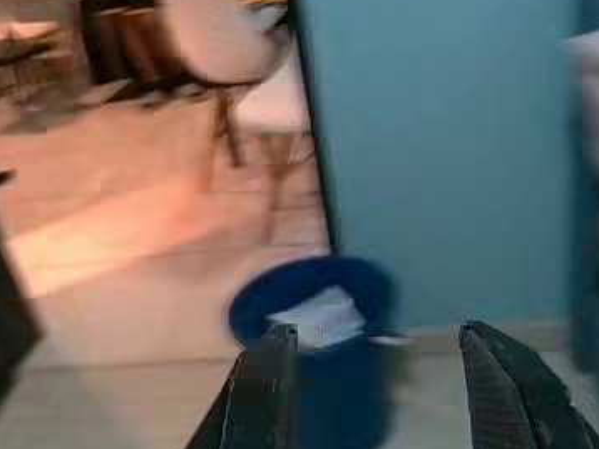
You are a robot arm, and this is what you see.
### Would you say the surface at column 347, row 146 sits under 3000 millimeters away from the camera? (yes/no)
yes

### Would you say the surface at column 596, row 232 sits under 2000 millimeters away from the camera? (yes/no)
yes

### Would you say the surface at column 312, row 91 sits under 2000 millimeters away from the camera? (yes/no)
yes

